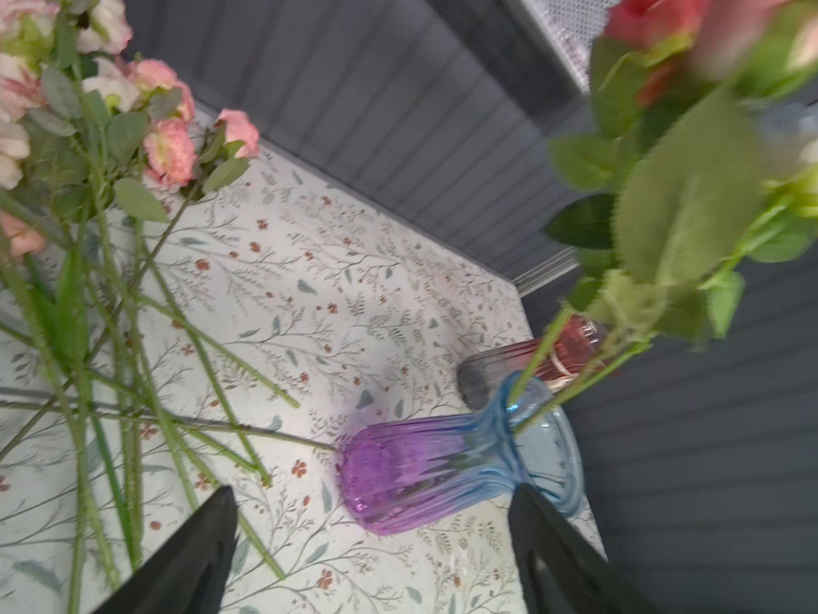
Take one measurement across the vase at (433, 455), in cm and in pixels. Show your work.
Actual size ≈ 22.6 cm
Opposite edges: (340, 465), (574, 441)
Apparent size = √((574 - 340)² + (465 - 441)²) = 235 px
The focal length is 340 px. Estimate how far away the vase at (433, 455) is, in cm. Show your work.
Depth = focal length × actual size / apparent size = 340 × 22.6 / 235 = 32.7 cm
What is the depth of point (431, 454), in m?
0.30
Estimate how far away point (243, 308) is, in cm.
39.5
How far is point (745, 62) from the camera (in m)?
0.12
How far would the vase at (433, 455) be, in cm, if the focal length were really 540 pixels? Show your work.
Depth = focal length × actual size / apparent size = 540 × 22.6 / 235 = 51.9 cm
